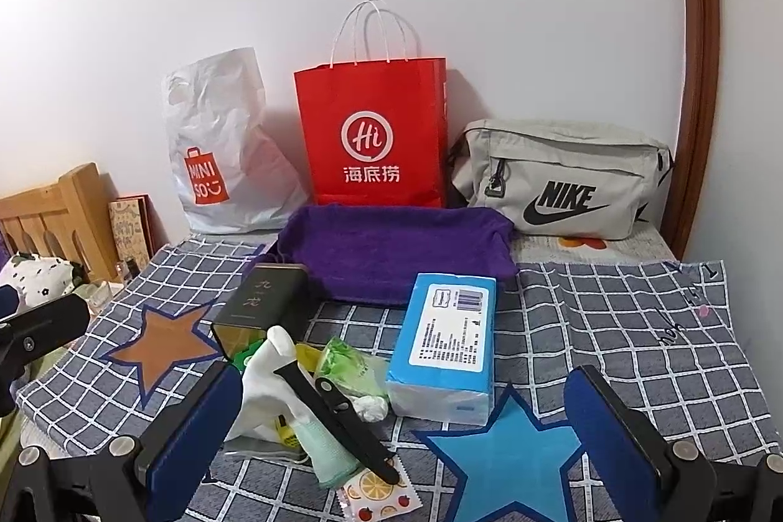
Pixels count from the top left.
Prompt: How much is the width of the blue tissue pack?
A: 0.057 m
B: 0.136 m
C: 0.088 m
D: 0.037 m
Response: C

Prompt: What is the depth value of the white Miniso plastic bag at x=234, y=181?
A: 0.577 m
B: 0.366 m
Response: A

Prompt: I want to know how far the purple towel is from the camera.
A: 0.290 m
B: 1.139 m
C: 0.575 m
Response: C

Prompt: Taking depth into account, what's the distance between the white Miniso plastic bag at x=234, y=181 and the blue tissue pack at x=439, y=378?
A: 0.103 m
B: 0.464 m
C: 0.219 m
D: 0.983 m
Response: B

Prompt: how far away is the blue tissue pack from the camera in this shot
A: 0.445 m
B: 0.148 m
C: 0.308 m
D: 0.214 m
Response: C

